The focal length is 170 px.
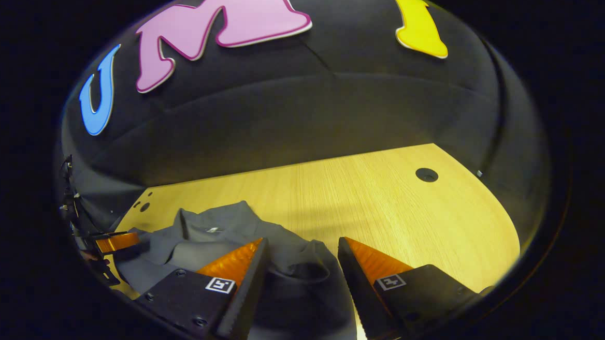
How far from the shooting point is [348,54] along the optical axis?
21.7cm

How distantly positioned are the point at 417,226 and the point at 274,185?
0.306 m

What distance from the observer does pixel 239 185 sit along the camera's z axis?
1.298 feet

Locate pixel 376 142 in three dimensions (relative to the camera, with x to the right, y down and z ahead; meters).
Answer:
(0.191, -0.080, 0.393)

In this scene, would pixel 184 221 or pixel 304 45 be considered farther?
pixel 184 221

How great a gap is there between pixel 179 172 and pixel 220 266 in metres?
0.451

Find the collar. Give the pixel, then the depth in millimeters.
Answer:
(211,223), 278 millimeters

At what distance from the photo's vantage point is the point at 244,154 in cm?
38.0

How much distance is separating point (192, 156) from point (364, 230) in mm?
429

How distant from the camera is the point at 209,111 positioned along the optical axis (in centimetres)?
27.6

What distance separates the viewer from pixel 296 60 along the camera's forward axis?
0.224 m

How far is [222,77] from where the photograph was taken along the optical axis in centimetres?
22.7

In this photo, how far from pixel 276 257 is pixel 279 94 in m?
0.302

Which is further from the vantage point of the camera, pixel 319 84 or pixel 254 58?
pixel 319 84

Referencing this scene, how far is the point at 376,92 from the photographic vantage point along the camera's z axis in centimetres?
28.1

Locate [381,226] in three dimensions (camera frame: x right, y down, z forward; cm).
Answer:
(12.6, 10.2, 23.0)

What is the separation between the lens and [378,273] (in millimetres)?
77

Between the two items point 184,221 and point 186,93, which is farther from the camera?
point 184,221
